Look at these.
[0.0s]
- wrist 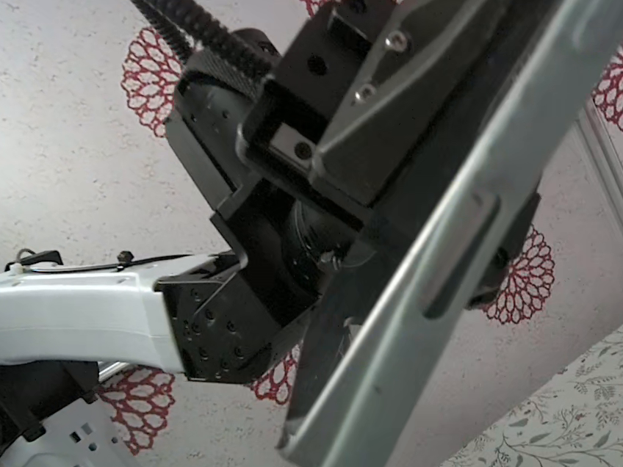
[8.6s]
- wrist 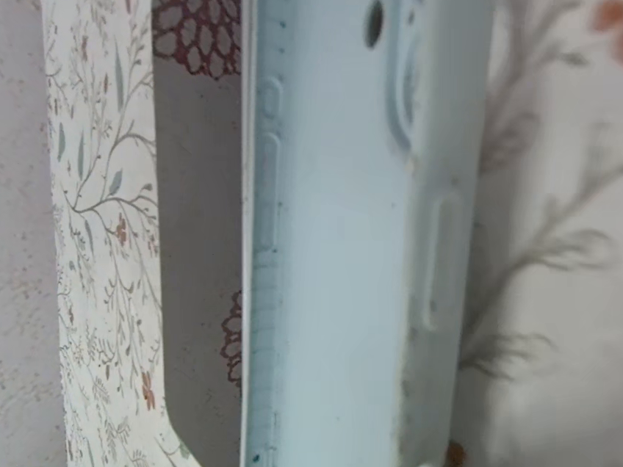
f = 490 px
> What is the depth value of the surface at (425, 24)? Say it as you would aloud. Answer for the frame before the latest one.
fifteen centimetres
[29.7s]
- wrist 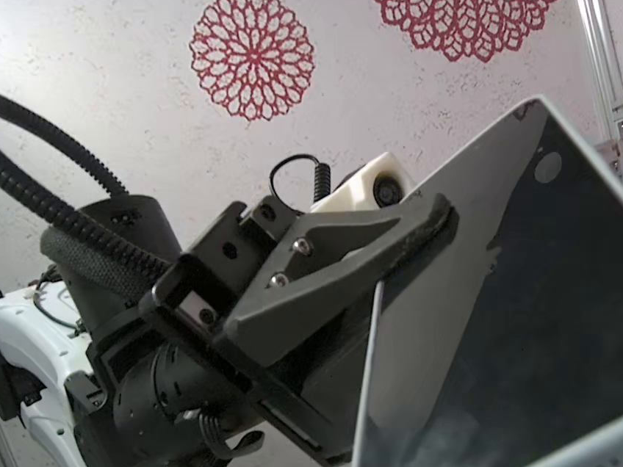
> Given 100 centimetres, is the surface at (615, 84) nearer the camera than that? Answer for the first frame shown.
yes
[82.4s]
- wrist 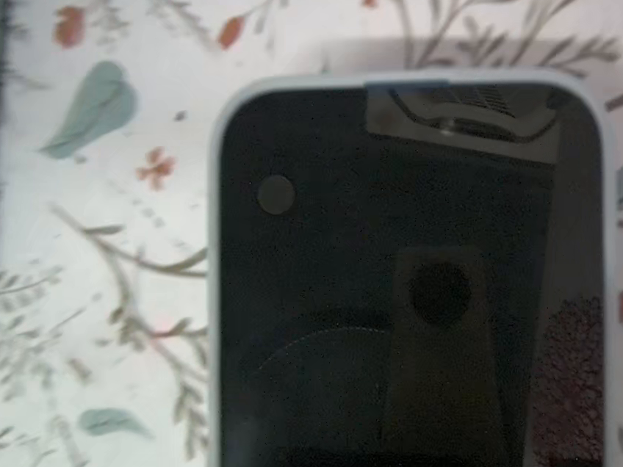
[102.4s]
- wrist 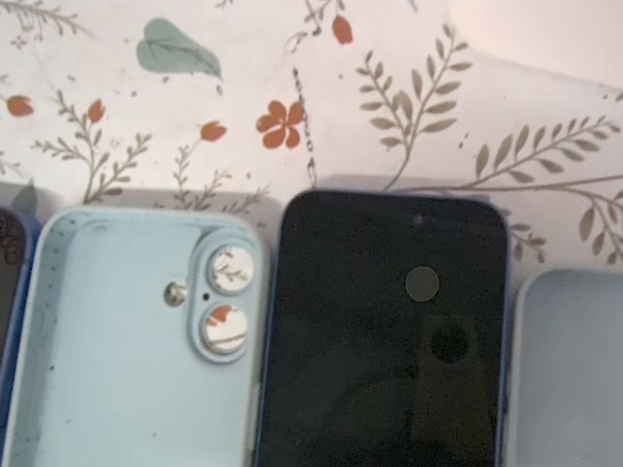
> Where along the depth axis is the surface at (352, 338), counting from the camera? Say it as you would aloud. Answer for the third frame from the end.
seventeen centimetres
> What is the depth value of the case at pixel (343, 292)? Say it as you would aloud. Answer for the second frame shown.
eleven centimetres
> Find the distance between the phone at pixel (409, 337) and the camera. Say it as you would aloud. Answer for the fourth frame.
nine centimetres
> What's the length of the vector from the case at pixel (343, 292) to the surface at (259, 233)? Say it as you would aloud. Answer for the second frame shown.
three centimetres
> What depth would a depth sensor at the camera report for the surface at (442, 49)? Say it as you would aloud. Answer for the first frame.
twelve centimetres
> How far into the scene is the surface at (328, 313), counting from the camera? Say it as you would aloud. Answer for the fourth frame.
nine centimetres
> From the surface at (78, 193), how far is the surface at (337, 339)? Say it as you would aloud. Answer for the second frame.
twenty-nine centimetres
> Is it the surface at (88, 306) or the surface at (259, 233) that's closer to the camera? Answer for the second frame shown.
the surface at (259, 233)
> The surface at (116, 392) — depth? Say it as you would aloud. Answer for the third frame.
twenty-six centimetres
